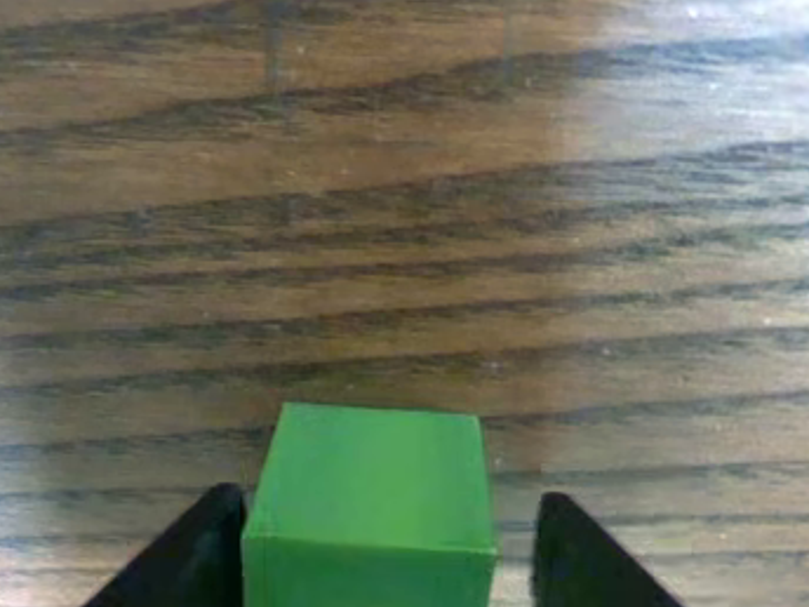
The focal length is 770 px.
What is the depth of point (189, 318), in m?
0.097
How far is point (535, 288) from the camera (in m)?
0.094
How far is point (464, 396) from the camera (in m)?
0.100
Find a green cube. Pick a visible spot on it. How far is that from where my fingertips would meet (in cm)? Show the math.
Where the fingertips would meet: pixel (389, 529), depth ~ 9.9 cm
Green cube: pixel (372, 530), depth ~ 7.9 cm
Ahead = object depth - fingertip depth = 7.9 - 9.9 = -2.0 cm
Right of the fingertips ~ -0.2 cm
Down from the fingertips ~ -0.6 cm
Total distance = sqrt(ahead**2 + right**2 + down**2) = sqrt((-2.0)**2 + (-0.2)**2 + (-0.6)**2) = 2.1 cm
